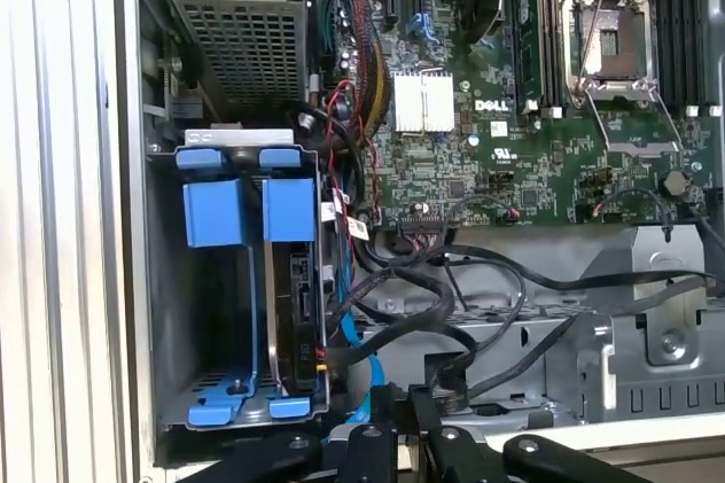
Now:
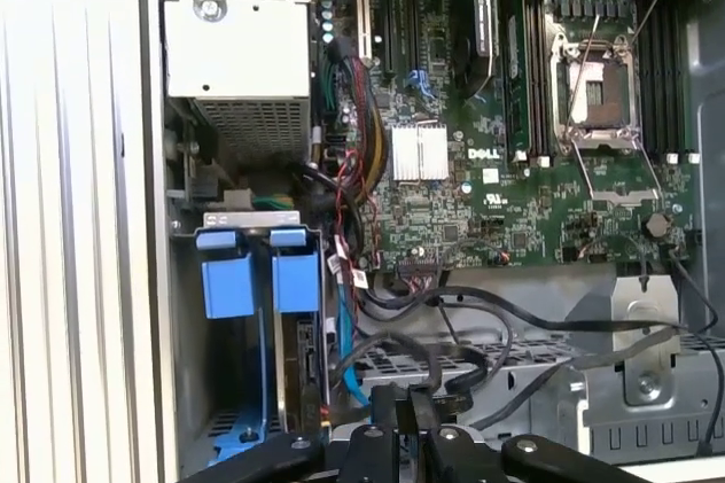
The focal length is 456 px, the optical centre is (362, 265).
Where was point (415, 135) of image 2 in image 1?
[419, 84]
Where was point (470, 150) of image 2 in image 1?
[478, 102]
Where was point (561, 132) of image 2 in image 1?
[573, 83]
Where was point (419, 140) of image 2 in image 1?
[423, 89]
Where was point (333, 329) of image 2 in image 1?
[330, 277]
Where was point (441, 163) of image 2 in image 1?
[446, 113]
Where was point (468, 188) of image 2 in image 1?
[475, 141]
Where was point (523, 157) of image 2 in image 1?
[534, 107]
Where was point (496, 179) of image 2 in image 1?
[504, 132]
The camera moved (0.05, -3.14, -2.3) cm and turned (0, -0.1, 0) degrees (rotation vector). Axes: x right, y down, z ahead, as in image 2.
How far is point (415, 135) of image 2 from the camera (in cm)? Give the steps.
Same point in image 1: (419, 84)
Lens distortion: small
With the camera's turn undone = (419, 84) rotated by (0, 0.1, 0) degrees = (420, 84)
Shift in y = 84 - 135 = -51 px
Pixels from centre = 84 - 265 = -181 px
Depth = (focal length × move down - pixels from centre × move ahead) / shift = (456 × (-3.14) - (-181) × (-2.3)) / (-51) = (-1431.84 - 416.3) / (-51) = -1848.14 / (-51) = 36.2 cm
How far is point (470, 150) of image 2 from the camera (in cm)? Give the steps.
Same point in image 1: (478, 102)
Lens distortion: small
With the camera's turn undone = (478, 102) rotated by (0, 0.1, 0) degrees = (479, 102)
Shift in y = 102 - 150 = -48 px
Pixels from centre = 102 - 265 = -163 px
Depth = (focal length × move down - pixels from centre × move ahead) / shift = (456 × (-3.14) - (-163) × (-2.3)) / (-48) = (-1431.84 - 374.9) / (-48) = -1806.74 / (-48) = 37.6 cm
